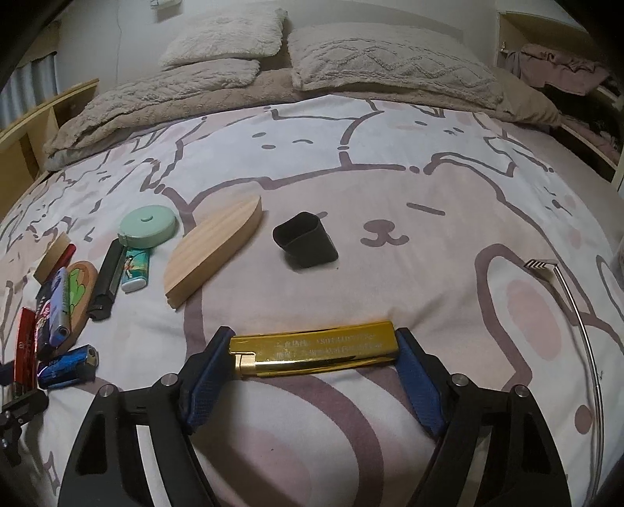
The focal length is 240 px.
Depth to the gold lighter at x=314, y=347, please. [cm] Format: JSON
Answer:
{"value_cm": 10.0}
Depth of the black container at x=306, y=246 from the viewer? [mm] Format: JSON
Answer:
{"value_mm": 132}
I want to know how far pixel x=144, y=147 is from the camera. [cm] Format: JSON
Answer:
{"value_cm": 33.9}
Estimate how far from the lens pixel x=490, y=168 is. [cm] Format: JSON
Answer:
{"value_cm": 22.7}
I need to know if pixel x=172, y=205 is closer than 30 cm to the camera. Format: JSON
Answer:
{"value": true}
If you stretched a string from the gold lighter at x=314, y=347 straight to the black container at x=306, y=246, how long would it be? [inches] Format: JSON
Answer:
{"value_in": 2.2}
